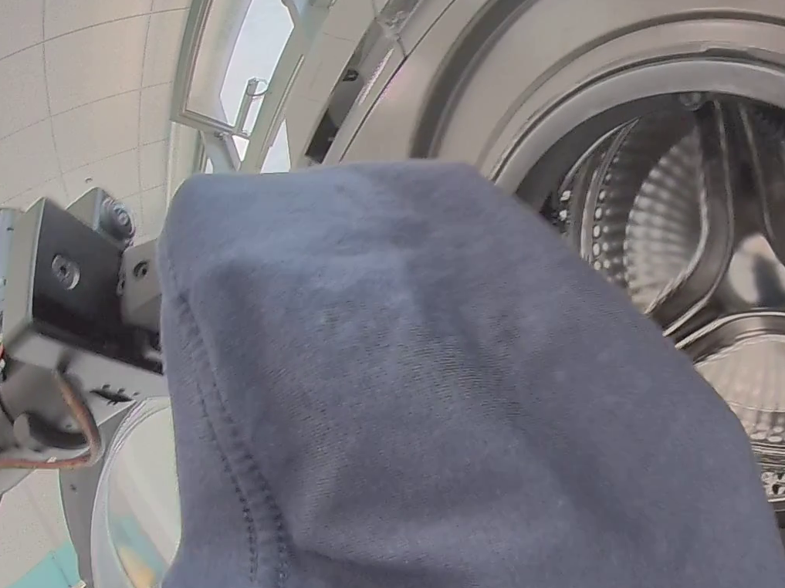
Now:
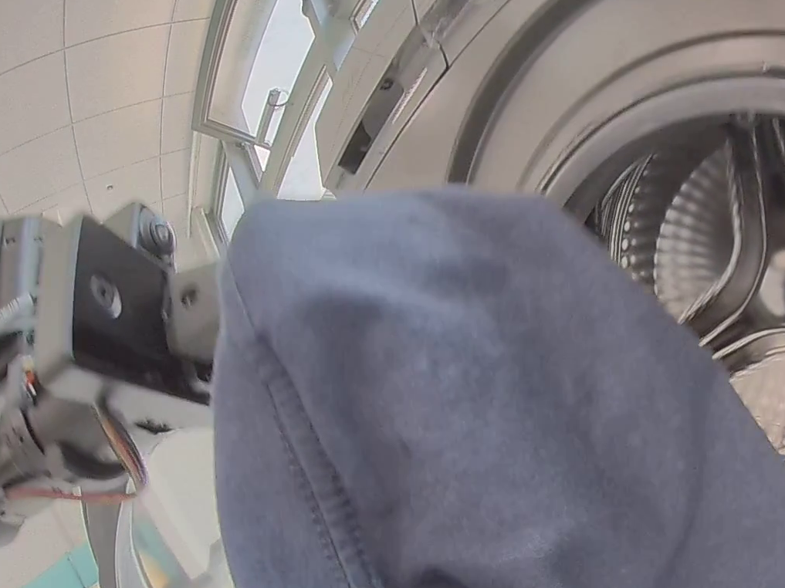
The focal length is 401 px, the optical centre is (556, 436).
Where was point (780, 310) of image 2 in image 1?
[751, 296]
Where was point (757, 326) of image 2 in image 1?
[727, 310]
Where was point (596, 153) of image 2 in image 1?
[547, 135]
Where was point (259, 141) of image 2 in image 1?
[238, 131]
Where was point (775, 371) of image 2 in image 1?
[747, 356]
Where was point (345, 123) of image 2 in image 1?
[311, 114]
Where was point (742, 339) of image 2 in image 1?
[711, 323]
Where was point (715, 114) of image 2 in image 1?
[659, 96]
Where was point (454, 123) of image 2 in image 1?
[414, 110]
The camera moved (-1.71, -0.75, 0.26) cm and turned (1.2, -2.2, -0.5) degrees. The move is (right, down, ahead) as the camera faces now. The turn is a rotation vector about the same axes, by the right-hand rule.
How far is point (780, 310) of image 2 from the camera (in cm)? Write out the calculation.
Same point in image 1: (751, 296)
Lens distortion: too large to triangulate
Depth ≈ 41.3 cm
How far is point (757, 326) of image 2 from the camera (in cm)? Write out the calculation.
Same point in image 1: (727, 310)
Lens distortion: too large to triangulate
Depth ≈ 44.1 cm
